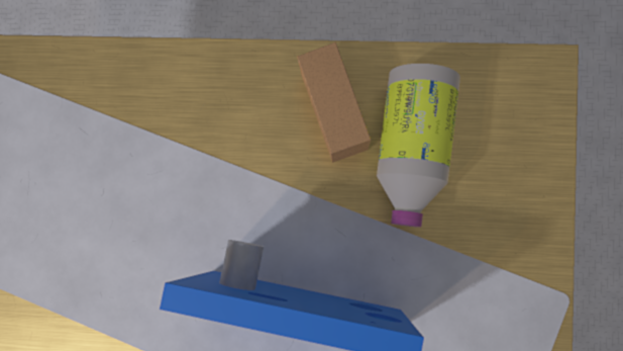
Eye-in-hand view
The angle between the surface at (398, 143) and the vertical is 54°.
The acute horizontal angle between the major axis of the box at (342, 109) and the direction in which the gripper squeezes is 69°.
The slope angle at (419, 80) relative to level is 14°.
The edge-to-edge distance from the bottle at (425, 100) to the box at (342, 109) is 0.4 inches.
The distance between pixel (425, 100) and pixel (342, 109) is 3.1 inches.
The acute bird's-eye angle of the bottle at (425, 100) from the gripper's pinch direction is 84°.
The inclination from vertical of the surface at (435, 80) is 79°.
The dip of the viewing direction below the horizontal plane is 82°.
